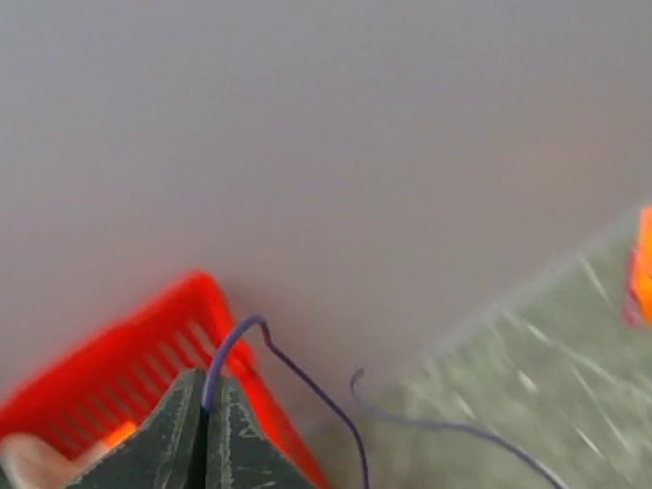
I'd like the distance from the camera to the spot at pixel <25, 245>. Round it.
53 cm

Tell me how far into the scene the spot at pixel <642, 400> sits, measured from the camera. Round it.
58 cm

Give me the range from the camera to the spot at pixel <386, 168>. Round it.
62 cm

Checking: how far is the spot at pixel <386, 168> from the spot at pixel <142, 45>? Round it.
23 cm

